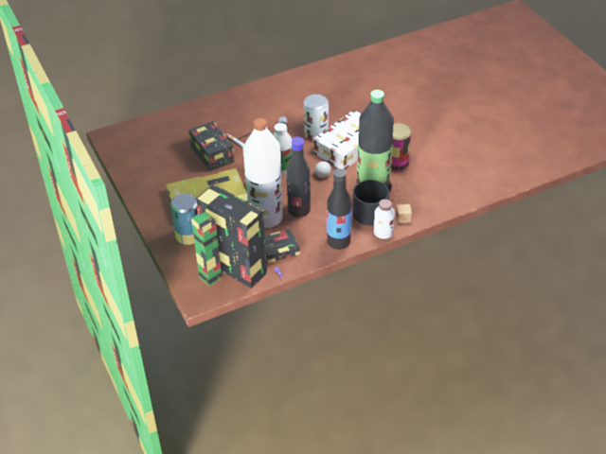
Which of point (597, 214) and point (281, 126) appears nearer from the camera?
point (281, 126)

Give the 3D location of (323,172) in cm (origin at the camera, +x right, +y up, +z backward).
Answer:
(5.4, 14.5, -263.2)

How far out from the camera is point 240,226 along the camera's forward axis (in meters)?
2.247

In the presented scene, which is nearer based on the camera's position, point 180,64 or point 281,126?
point 281,126

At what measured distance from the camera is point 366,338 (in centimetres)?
313.0

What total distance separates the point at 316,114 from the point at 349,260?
461mm

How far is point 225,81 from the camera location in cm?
409.2

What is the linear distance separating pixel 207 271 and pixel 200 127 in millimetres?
531

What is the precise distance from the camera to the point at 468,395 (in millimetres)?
2968

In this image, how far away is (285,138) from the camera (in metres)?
2.597

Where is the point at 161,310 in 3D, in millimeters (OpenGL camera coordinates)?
(-461, -273, -3223)

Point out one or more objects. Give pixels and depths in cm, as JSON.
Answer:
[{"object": "can", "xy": [183, 218], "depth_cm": 241.9}]

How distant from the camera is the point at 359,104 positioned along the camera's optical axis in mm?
2883

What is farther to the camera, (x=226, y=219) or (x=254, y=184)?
(x=254, y=184)

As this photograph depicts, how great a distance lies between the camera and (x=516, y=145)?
2744mm

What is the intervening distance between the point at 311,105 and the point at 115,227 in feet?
3.651

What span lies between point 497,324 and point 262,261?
3.581ft

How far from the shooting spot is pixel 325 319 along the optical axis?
3187 mm
